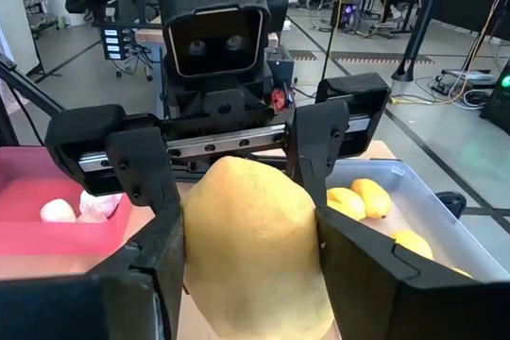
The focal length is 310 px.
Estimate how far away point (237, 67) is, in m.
0.166
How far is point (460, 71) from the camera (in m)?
3.369
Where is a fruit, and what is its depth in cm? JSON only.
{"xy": [373, 194], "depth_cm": 48.3}
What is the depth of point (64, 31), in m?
4.964
